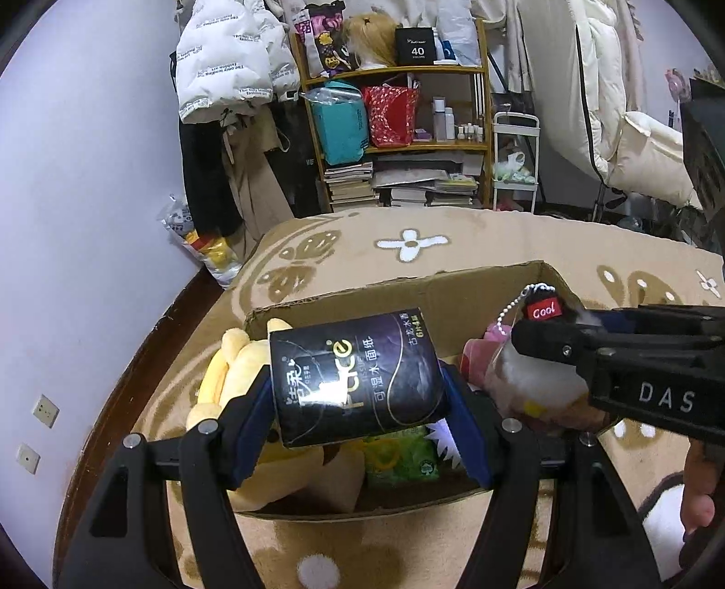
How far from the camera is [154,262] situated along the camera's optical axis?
0.90 meters

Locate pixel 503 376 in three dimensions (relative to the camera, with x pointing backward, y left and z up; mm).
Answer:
(-168, -95, -55)

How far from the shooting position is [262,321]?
20.3cm

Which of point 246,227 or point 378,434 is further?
point 246,227

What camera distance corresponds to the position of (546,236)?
41.7cm

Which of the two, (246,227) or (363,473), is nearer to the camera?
(363,473)

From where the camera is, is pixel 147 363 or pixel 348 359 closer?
pixel 348 359

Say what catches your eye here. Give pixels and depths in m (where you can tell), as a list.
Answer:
- yellow plush (240,364): 0.127 m
- wall (89,181)
- open cardboard box (409,291): 0.204 m
- wooden shelf (432,147): 0.968 m
- green tissue pack (400,456): 0.174 m
- plastic bag (203,245): 0.982 m

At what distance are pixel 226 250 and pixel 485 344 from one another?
107.0 centimetres

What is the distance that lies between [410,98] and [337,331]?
1.06 meters

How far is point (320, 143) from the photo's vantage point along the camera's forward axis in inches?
38.35

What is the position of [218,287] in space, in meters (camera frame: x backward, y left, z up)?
(-1.238, 0.694, 0.034)

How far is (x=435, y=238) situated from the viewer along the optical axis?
17.11 inches

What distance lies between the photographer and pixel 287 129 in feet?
3.35

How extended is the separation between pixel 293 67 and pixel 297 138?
352mm

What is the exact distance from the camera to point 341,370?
0.10 meters

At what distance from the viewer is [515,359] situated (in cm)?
16.2

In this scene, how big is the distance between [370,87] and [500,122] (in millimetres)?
497
